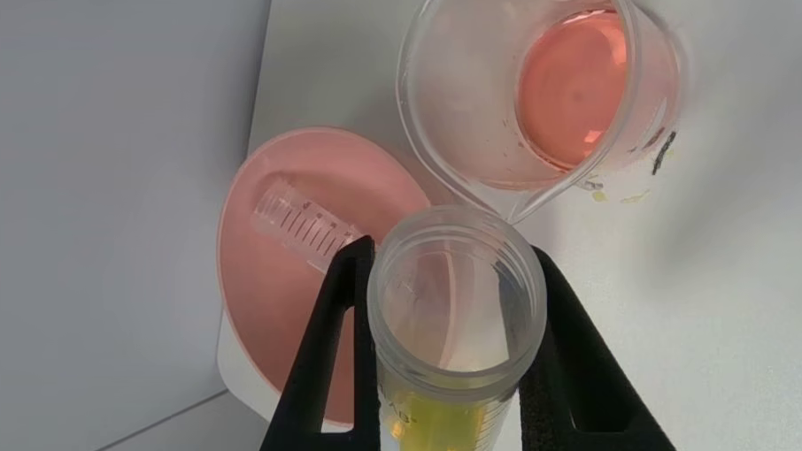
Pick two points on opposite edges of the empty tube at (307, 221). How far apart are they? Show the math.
Real size ≈ 2.8 cm
Edges: (289, 248), (319, 204)
Size in the image = sqrt((319 - 289)^2 + (248 - 204)^2) = 53 px
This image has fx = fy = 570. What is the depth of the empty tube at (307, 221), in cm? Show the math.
Depth = focal length * real size / size in the image = 570 * 2.8 / 53 = 30.1 cm
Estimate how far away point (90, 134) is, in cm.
29.6
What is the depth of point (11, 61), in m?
0.253
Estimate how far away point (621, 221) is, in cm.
27.3
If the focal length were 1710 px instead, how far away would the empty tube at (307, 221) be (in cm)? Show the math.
Depth = focal length * real size / size in the image = 1710 * 2.8 / 53 = 90.3 cm
